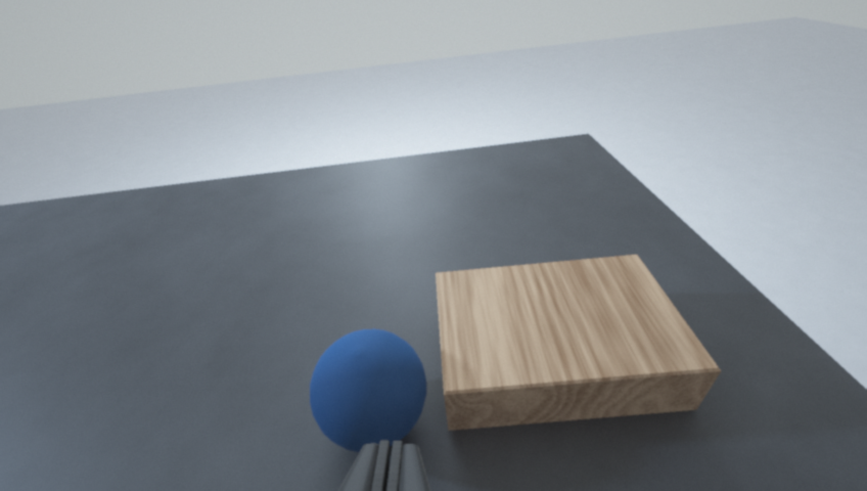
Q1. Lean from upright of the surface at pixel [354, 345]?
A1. 78°

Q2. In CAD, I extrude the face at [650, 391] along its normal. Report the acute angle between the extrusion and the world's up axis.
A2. 90°

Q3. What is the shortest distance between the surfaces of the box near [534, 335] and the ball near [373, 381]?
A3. 0.6 cm

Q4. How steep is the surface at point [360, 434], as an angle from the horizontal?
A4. 75°

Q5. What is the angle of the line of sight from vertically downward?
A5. 52°

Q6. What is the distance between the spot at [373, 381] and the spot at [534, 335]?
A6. 6.0 cm

